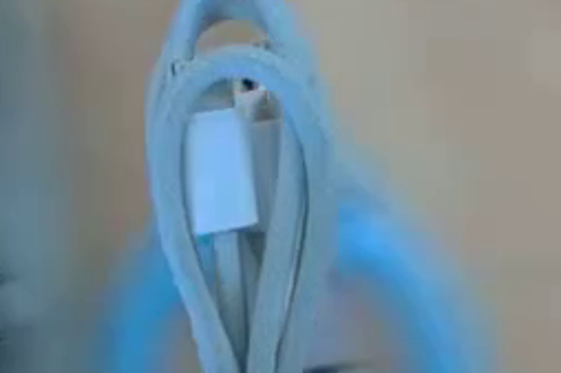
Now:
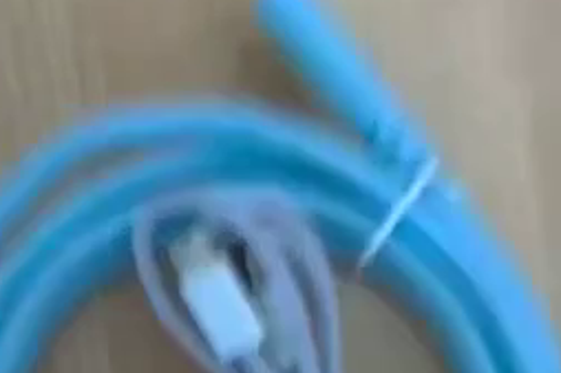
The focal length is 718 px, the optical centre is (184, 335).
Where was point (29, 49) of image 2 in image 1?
[115, 159]
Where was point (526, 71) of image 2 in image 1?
[401, 151]
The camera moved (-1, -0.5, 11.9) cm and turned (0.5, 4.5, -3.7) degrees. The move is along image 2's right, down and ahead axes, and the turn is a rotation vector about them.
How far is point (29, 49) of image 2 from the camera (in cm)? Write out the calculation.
Match in image 1: (115, 159)
Lens distortion: small
Corrected for the turn = (115, 159) rotated by (-0.5, -4.5, 3.7) degrees = (69, 158)
Parallax in y = 158 - 49 = 109 px
Pixels from centre = 158 - 335 = -177 px
Depth = (focal length · move down - pixels from centre · move ahead) / parallax = (718 · (-0.5) - (-177) · 11.9) / 109 = (-359 - (-2106.3)) / 109 = 1747.3 / 109 = 16.0 cm
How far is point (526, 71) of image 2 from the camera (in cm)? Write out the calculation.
Match in image 1: (401, 151)
Lens distortion: small
Corrected for the turn = (401, 151) rotated by (-0.5, -4.5, 3.7) degrees = (351, 174)
Parallax in x = 351 - 526 = -175 px
Pixels from centre = 351 - 184 = 167 px
Depth = (focal length · move right - pixels from centre · move ahead) / parallax = (718 · (-1) - 167 · 11.9) / (-175) = (-718 - 1987.3) / (-175) = -2705.3 / (-175) = 15.5 cm
